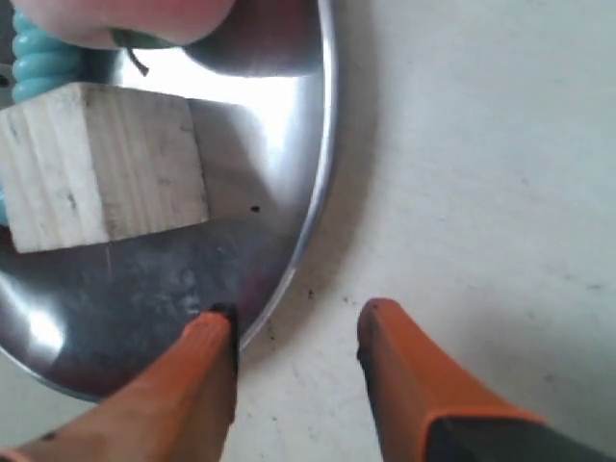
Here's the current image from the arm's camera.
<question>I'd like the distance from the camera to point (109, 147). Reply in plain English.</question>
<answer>The distance between the camera and point (109, 147) comes out to 15.6 centimetres.</answer>
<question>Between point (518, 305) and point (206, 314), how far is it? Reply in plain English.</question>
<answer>The distance from point (206, 314) to point (518, 305) is 9.5 centimetres.</answer>
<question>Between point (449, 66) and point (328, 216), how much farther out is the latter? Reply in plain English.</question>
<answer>Subtracting the depth of point (449, 66) from that of point (328, 216) gives 2.6 centimetres.</answer>
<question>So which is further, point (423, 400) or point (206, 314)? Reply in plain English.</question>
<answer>Of the two, point (423, 400) and point (206, 314), the farther is point (206, 314).</answer>
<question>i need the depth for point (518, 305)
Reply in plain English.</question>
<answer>Relative to the camera, point (518, 305) sits at a depth of 14.5 centimetres.</answer>
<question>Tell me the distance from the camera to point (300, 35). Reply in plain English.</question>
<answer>Measured from the camera, point (300, 35) is 16.2 centimetres away.</answer>
